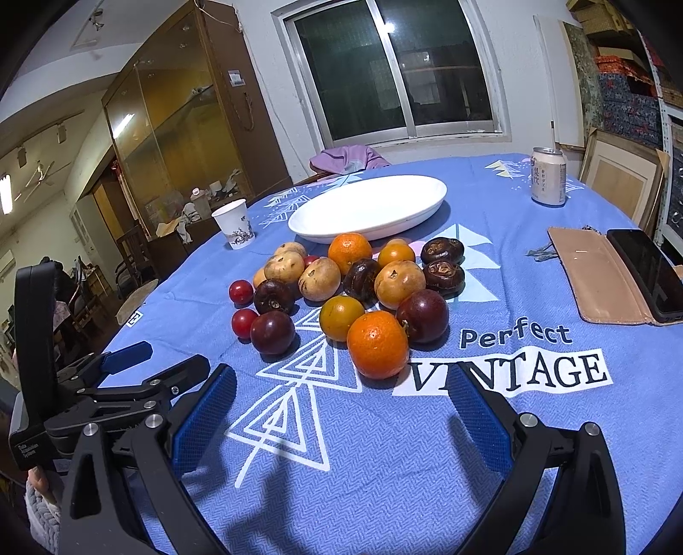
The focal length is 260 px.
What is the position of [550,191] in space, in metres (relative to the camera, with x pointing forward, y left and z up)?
(0.293, -0.322, 0.156)

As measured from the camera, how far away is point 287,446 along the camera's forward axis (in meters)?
0.143

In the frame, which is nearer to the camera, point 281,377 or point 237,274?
point 281,377

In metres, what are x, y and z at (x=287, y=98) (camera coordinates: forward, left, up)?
(1.250, 0.335, 1.161)

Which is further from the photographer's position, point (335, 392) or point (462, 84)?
point (462, 84)

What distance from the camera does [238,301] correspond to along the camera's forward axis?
30.0cm

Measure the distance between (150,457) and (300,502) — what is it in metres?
0.105

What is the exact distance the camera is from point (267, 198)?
758mm

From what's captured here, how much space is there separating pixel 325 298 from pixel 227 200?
4.597ft

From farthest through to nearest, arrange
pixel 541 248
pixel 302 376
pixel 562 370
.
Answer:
pixel 541 248, pixel 302 376, pixel 562 370

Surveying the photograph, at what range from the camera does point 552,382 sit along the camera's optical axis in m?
0.121

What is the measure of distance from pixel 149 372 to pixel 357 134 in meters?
1.665

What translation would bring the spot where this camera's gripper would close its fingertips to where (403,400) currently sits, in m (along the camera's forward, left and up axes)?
(0.027, -0.037, -0.034)

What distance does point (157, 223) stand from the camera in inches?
63.54

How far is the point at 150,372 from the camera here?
0.800 ft

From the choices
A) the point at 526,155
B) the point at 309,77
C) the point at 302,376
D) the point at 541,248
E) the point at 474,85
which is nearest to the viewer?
the point at 302,376

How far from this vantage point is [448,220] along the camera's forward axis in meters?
0.344

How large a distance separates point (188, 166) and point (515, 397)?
1791 mm

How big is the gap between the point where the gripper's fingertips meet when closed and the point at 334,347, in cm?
8.9

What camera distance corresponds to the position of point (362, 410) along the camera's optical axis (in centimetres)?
15.5

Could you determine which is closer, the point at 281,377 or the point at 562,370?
the point at 562,370

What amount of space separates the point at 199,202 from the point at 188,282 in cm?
112.8

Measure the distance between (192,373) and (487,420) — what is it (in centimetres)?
16.5

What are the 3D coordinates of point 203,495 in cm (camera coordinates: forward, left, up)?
(11.9, 9.5, -13.8)

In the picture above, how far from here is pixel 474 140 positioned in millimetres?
1151

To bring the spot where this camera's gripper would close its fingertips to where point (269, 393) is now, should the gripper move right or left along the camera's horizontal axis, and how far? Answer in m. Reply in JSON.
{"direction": "left", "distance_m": 0.057}

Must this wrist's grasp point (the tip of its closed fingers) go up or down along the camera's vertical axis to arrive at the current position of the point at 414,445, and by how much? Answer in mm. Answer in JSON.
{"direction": "down", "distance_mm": 52}
